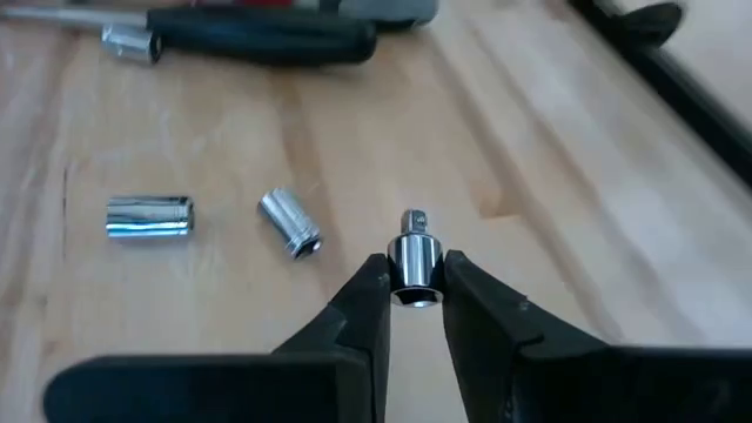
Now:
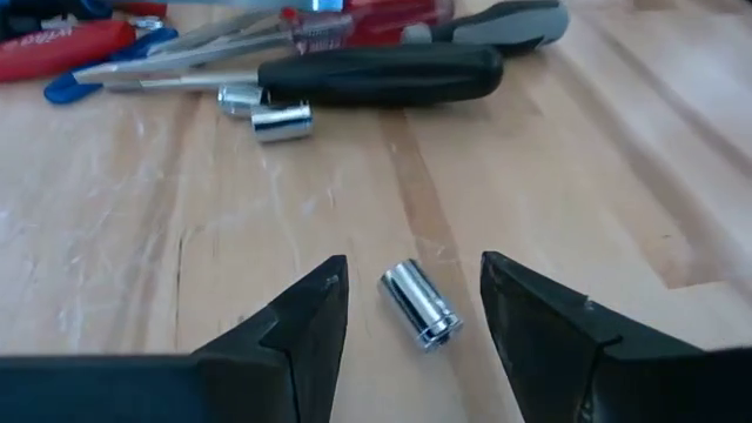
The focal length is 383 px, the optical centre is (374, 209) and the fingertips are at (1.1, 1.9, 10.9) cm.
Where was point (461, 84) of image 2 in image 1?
[339, 49]
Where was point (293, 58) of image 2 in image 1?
[184, 7]
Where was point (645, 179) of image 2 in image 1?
[478, 138]
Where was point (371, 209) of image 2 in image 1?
[256, 151]
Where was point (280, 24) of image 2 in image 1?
out of view
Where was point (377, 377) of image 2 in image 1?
[252, 279]
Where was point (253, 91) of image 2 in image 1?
[141, 34]
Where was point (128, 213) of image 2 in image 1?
[2, 143]
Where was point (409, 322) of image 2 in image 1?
[280, 236]
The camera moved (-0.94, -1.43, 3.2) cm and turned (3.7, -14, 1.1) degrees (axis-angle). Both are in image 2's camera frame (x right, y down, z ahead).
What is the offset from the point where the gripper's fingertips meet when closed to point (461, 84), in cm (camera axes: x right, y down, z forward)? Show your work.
In image 1: (339, 49)
Lens distortion: small
Without the rotation = (339, 49) rotated by (-3.7, 14, -1.1) degrees = (430, 76)
Parallax in x = 430 - 461 = -31 px
Pixels from centre = 430 - 374 = 56 px
Depth = (focal length · move right - pixels from centre · move ahead) / parallax = (383 · (-0.94) - 56 · 3.2) / (-31) = (-360.02 - 179.2) / (-31) = -539.22 / (-31) = 17.4 cm
Right of the camera = (x - centre x) · depth / focal length = (461 - 374) · 17.4 / 383 = 4.0 cm
Down from the camera = (y - centre y) · depth / focal length = (84 - 209) · 17.4 / 383 = -5.7 cm
From the fingertips = (right, down, depth) - fingertips = (4.0, -5.7, 17.4) - (1.1, 1.9, 10.9) = (2.9, -7.6, 6.5) cm
Would closing now pinch that exact spot? no
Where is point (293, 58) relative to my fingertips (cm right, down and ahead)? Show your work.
In image 1: (184, 7)
Lens distortion: small
Without the rotation = (184, 7) rotated by (-3.7, 14, -1.1) degrees = (290, 55)
Parallax in x = 290 - 293 = -3 px, too small to triangulate
Depth ≈ 18.4 cm
Right of the camera = (x - centre x) · depth / focal length = (293 - 374) · 18.4 / 383 = -3.9 cm
Down from the camera = (y - centre y) · depth / focal length = (58 - 209) · 18.4 / 383 = -7.3 cm
From the fingertips = (right, down, depth) - fingertips = (-3.9, -7.3, 18.4) - (1.1, 1.9, 10.9) = (-5.0, -9.2, 7.5) cm
Would closing now pinch that exact spot? no
